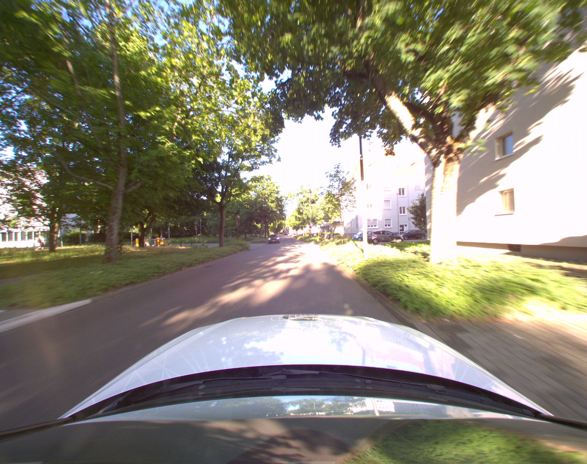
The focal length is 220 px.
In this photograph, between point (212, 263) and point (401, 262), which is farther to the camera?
point (212, 263)

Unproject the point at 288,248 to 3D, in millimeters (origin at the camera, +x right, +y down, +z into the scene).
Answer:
(-934, 1747, 22116)

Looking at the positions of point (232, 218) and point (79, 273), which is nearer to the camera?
point (79, 273)

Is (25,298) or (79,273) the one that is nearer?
(25,298)

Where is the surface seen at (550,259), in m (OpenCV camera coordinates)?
(9.96, 1.11, 8.65)

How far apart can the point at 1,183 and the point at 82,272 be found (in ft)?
91.3

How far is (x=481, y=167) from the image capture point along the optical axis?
12.0 meters

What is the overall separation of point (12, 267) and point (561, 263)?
871 inches

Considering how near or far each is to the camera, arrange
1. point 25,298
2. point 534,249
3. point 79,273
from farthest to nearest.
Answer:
point 534,249
point 79,273
point 25,298

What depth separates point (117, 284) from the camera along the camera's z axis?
662 cm

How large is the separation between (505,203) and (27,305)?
58.0ft

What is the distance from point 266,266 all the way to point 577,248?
12.1 meters

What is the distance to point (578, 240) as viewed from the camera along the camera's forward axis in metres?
8.02

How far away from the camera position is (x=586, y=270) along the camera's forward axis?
617 cm

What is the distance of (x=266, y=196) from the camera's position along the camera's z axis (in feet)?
140

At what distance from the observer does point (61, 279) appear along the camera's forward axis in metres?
6.16

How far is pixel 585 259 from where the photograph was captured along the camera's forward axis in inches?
314

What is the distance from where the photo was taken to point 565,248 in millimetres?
8570

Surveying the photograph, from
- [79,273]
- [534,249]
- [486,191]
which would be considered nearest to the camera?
[79,273]

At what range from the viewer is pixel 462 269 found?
4255 mm

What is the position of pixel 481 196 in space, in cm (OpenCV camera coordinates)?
(1009, -186, 1204)

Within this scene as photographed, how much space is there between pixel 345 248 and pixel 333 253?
859 mm

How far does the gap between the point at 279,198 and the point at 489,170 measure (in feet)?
121
